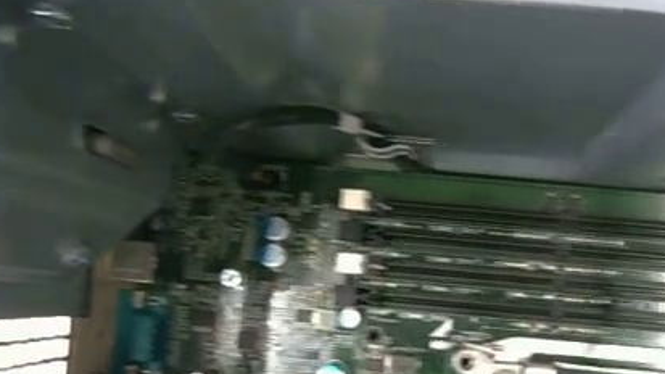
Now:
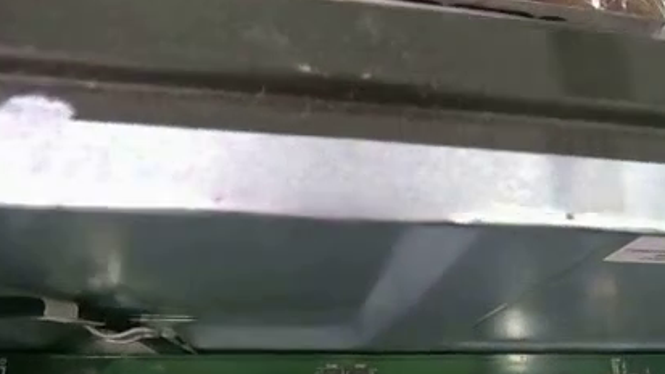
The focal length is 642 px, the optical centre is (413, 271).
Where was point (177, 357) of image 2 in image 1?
[418, 175]
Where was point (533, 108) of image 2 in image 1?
out of view
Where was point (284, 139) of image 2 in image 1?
out of view
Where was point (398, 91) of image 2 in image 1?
out of view
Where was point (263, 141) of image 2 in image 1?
out of view
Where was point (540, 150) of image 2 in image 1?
out of view
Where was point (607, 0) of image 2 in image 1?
out of view
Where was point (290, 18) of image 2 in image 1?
out of view
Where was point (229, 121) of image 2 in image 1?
out of view
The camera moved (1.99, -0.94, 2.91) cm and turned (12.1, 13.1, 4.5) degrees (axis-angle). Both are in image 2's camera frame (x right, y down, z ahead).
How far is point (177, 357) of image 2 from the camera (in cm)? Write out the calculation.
Same point in image 1: (418, 175)
Lens distortion: small
Without the rotation = (418, 175) rotated by (-12.1, -13.1, -4.5) degrees = (267, 317)
Disparity in x = 267 - 177 = 90 px
Pixels from centre = 267 - 413 = -146 px
Depth = (focal length * move right - pixels from centre * move ahead) / disparity = (642 * 1.99 - (-146) * 2.91) / 90 = (1277.58 - (-424.86)) / 90 = 1702.44 / 90 = 18.9 cm
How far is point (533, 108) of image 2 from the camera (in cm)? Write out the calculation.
Same point in image 1: out of view, so can't triangulate
Estimated depth: about 5.5 cm
